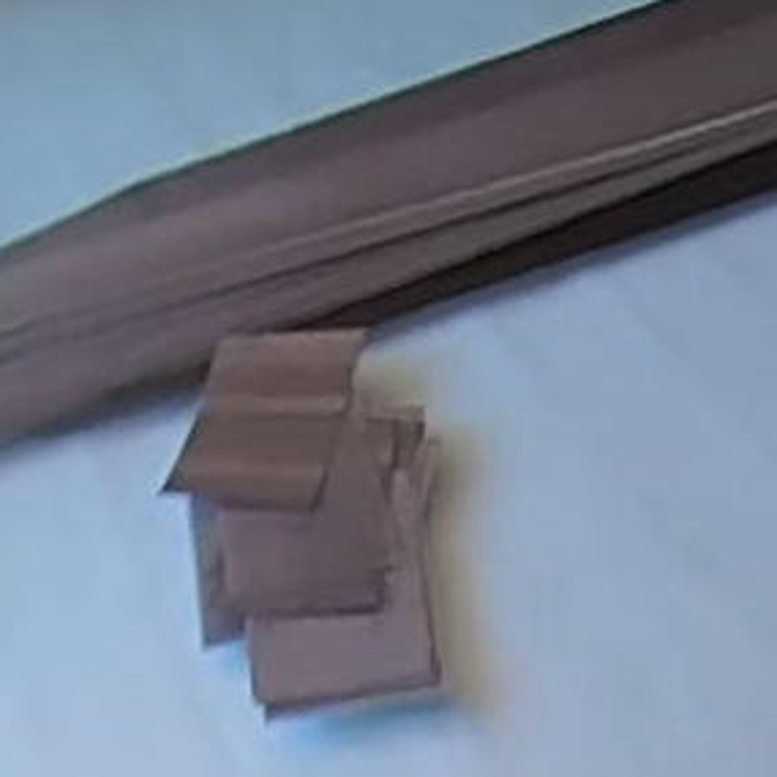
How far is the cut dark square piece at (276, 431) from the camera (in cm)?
76.2
